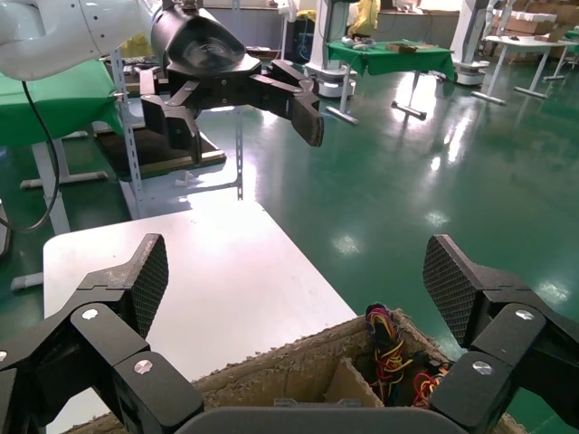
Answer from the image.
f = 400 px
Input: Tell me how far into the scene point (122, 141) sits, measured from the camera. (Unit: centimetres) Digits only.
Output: 189.4
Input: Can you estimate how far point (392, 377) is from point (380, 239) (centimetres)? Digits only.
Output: 169.6
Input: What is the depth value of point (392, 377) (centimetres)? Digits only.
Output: 42.3
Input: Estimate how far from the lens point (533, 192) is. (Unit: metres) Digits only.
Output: 2.599
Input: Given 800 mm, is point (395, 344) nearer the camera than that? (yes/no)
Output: yes
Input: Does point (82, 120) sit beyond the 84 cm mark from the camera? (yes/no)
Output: yes
